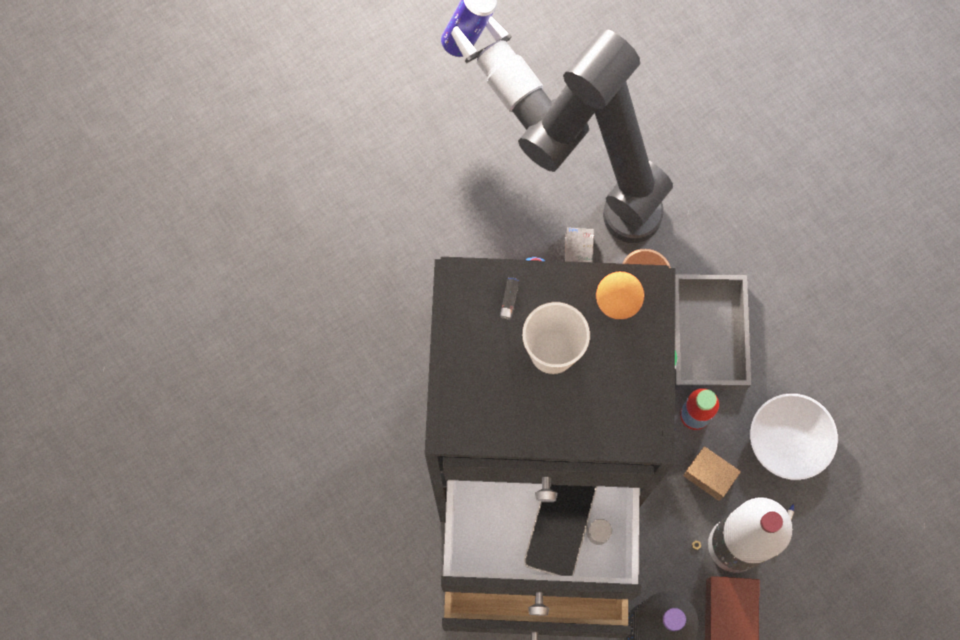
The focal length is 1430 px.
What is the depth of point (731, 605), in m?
2.25
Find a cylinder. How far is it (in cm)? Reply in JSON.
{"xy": [599, 532], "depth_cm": 189.4}
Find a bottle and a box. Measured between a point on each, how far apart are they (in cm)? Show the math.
Bottle: at (750, 535), depth ~ 207.1 cm
Box: at (711, 473), depth ~ 231.2 cm
Gap in the image plane ~ 6.6 cm
Depth gap = 231.2 - 207.1 = 24.1 cm
Total distance = sqrt(gap in the image plane**2 + depth gap**2) = sqrt(6.6**2 + 24.1**2) = 25.0 cm
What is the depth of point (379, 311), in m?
2.43
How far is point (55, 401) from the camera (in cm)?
239.3
